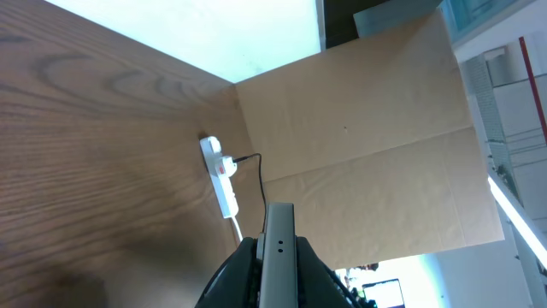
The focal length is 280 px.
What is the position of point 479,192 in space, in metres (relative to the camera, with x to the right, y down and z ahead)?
(0.684, 0.130, 0.921)

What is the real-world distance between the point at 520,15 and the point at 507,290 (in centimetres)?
285.7

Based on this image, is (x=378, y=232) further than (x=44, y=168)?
Yes

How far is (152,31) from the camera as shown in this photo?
0.516 metres

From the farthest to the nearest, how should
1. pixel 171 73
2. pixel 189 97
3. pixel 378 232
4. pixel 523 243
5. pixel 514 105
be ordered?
pixel 523 243 > pixel 514 105 > pixel 378 232 > pixel 189 97 > pixel 171 73

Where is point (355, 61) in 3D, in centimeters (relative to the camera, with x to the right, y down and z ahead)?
(28.4, -32.9, 98.2)

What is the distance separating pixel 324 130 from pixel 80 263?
848 mm

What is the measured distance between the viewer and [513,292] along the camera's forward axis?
3.007 meters

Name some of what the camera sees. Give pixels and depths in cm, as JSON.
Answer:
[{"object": "socket", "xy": [223, 174], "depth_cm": 66.3}, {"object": "brown cardboard panel", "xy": [367, 128], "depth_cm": 99.2}]

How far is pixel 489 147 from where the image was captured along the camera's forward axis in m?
2.947

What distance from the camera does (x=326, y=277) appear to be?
6.8 centimetres

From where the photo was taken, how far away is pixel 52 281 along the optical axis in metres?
0.281

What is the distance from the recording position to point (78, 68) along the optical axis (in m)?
0.387

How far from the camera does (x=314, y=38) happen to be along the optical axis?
2.677 ft

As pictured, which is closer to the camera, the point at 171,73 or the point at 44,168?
the point at 44,168

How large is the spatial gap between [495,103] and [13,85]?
3.403 m

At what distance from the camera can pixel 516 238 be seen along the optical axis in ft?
9.619

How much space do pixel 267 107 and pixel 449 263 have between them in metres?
3.216
